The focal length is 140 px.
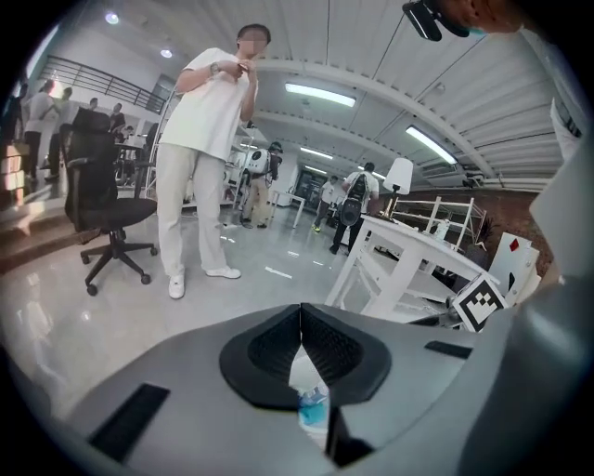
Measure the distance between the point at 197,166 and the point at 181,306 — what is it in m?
0.822

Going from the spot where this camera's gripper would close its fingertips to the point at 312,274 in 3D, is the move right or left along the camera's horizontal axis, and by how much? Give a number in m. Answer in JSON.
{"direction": "right", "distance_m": 0.149}

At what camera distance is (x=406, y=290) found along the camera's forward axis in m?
0.449

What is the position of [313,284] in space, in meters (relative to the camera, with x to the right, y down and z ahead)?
(0.151, 0.489, 1.388)

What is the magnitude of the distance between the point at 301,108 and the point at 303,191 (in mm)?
2967

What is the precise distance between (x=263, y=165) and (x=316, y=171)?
339.0 centimetres

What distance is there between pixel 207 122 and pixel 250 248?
1359mm

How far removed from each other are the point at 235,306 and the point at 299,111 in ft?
13.677

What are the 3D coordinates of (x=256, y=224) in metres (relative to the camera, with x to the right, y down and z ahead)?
(-0.826, -0.232, 2.695)

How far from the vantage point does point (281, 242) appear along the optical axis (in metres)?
2.261

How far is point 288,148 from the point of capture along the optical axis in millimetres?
4851

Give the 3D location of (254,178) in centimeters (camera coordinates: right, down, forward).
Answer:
(-78.2, -104.3, 234.3)

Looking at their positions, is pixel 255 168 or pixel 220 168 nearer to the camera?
pixel 220 168

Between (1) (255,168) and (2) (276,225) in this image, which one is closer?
(1) (255,168)

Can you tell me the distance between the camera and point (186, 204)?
185.7cm

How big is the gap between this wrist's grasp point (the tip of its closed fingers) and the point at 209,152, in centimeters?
86.8

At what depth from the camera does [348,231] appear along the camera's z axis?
3.284 m

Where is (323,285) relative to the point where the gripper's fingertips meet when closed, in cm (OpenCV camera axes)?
(25.3, 46.7, 130.0)

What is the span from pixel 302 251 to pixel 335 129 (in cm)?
340.6

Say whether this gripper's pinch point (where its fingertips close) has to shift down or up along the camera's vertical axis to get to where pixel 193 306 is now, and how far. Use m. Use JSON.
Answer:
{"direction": "down", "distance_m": 0.367}

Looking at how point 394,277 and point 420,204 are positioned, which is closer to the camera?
point 394,277

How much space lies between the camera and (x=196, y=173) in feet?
2.227

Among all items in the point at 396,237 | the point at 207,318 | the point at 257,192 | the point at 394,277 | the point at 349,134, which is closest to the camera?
the point at 394,277

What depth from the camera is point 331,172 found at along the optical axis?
16.677 ft

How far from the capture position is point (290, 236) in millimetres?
2693

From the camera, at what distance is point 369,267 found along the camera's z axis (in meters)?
0.673

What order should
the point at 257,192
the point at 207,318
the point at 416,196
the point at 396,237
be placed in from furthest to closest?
the point at 416,196
the point at 257,192
the point at 207,318
the point at 396,237
